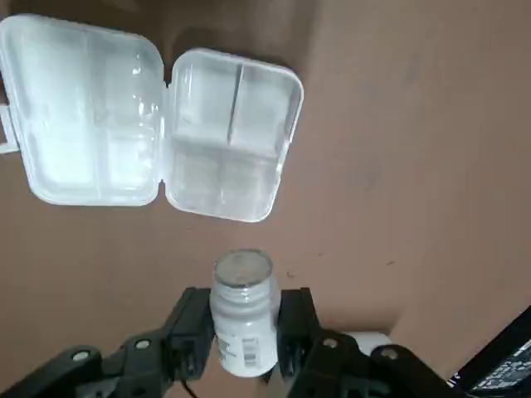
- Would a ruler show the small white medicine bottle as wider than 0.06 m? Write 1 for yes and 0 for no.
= 0
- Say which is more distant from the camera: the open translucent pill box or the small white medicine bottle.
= open translucent pill box
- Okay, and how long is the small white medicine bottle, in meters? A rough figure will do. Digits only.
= 0.05
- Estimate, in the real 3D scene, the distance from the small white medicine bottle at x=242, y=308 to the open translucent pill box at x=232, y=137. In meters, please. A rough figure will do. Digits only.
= 0.12
